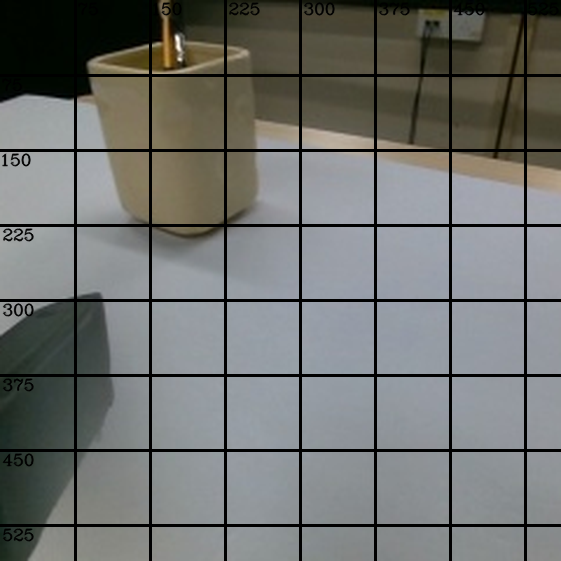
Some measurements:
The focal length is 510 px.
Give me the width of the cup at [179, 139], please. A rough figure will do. 10 cm
